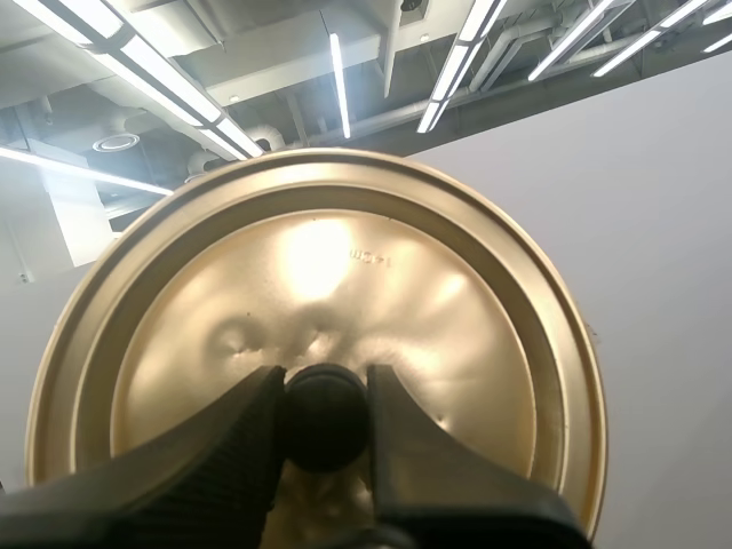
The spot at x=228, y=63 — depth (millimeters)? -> It's 3713 mm away.
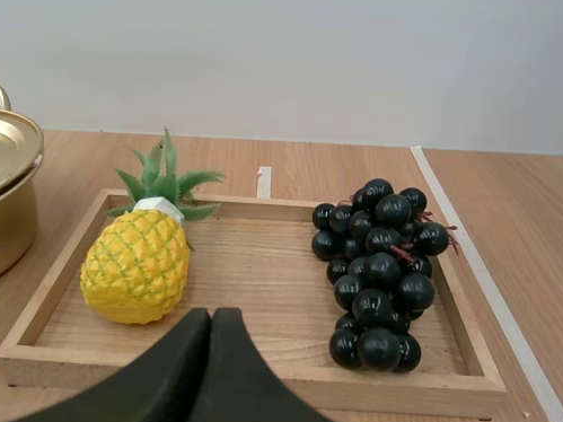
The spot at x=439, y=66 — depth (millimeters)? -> It's 440 mm away.
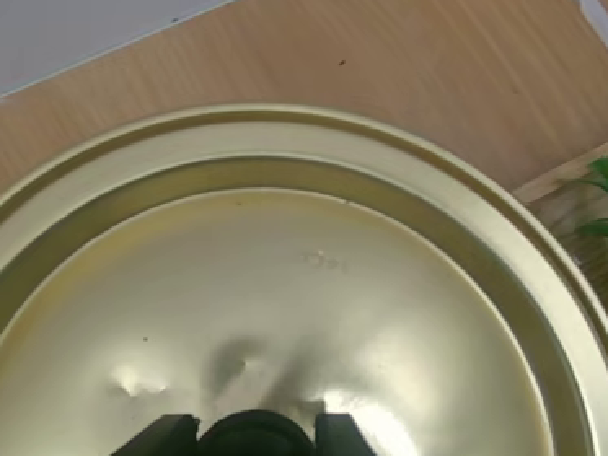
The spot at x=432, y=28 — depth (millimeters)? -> It's 315 mm away.
